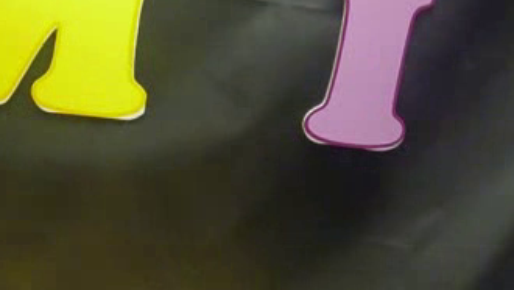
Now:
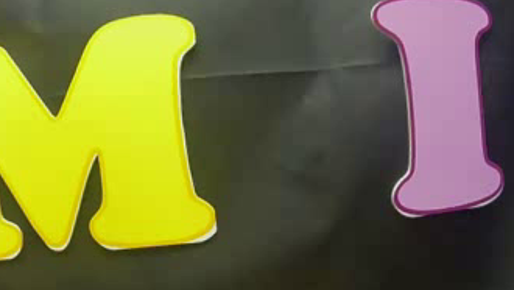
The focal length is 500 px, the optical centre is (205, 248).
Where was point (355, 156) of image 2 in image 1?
[280, 80]
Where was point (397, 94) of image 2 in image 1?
[331, 38]
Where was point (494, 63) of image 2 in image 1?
[426, 37]
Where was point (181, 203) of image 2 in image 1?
[119, 83]
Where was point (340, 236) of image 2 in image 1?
[249, 144]
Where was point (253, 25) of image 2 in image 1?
out of view
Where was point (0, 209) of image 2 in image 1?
out of view
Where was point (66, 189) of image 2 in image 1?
[20, 52]
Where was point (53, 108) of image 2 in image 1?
out of view
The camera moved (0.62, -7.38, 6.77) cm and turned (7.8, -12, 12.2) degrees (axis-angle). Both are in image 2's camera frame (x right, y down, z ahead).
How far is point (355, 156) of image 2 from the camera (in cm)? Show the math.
Same point in image 1: (280, 80)
Lens distortion: too large to triangulate
Depth ~ 55.6 cm
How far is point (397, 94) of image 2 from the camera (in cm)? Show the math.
Same point in image 1: (331, 38)
Lens distortion: too large to triangulate
Depth ~ 53.7 cm
